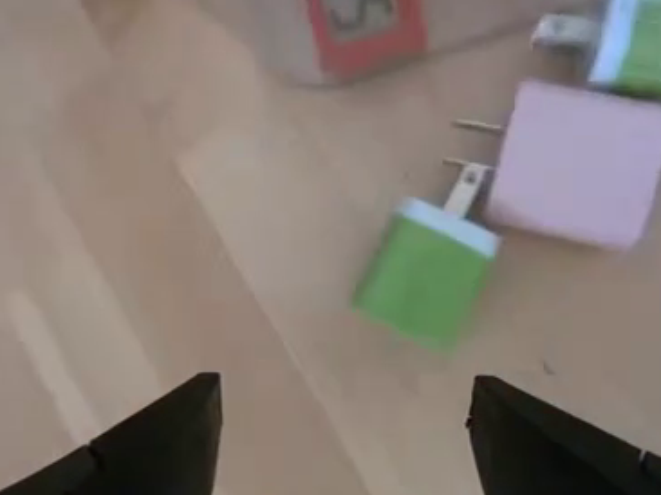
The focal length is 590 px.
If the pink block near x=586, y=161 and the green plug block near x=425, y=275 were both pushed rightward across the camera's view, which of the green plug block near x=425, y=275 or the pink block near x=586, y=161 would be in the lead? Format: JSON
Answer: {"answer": "the pink block"}
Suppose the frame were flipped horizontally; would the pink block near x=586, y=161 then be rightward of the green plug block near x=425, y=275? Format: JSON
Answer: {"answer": "no"}
